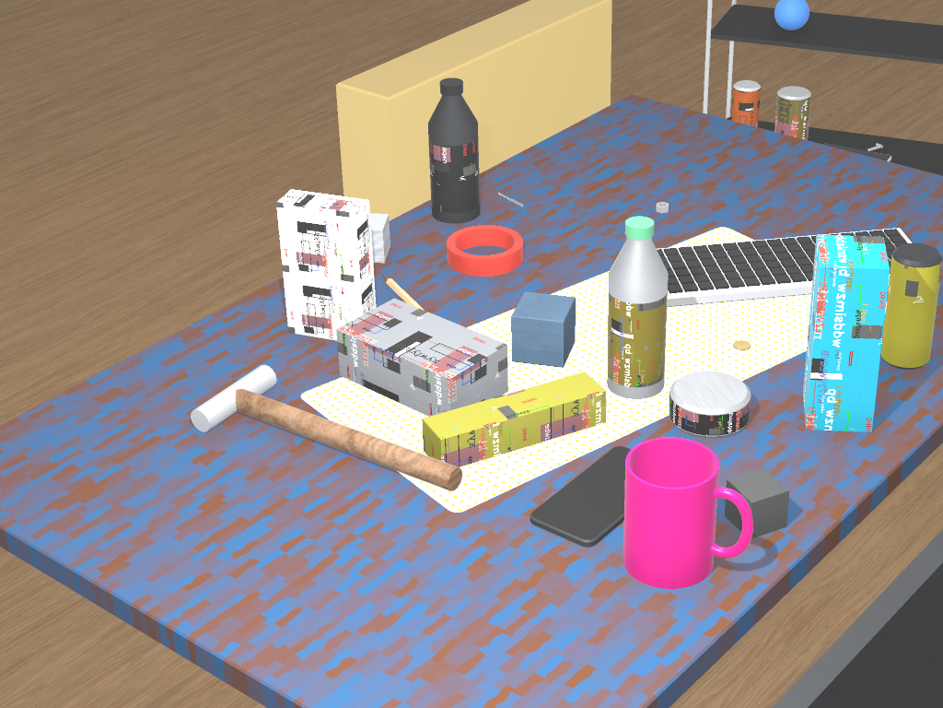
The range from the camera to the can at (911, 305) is 1.80 m.
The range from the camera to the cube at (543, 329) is 1.85 m.
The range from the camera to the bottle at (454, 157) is 2.15 m.
